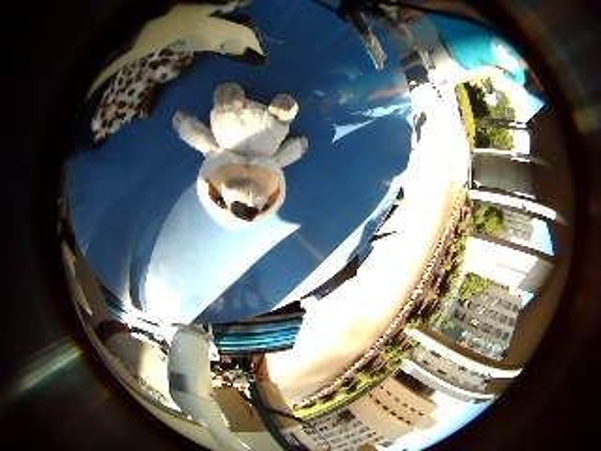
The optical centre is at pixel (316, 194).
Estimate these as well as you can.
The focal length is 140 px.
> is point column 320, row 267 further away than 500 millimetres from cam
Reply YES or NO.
NO
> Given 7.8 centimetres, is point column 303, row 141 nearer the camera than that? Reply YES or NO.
NO
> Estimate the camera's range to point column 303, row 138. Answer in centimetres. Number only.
18.4
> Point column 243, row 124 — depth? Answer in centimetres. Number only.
10.4
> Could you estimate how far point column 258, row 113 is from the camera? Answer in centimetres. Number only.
11.0
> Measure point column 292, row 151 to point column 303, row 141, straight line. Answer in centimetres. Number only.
2.5
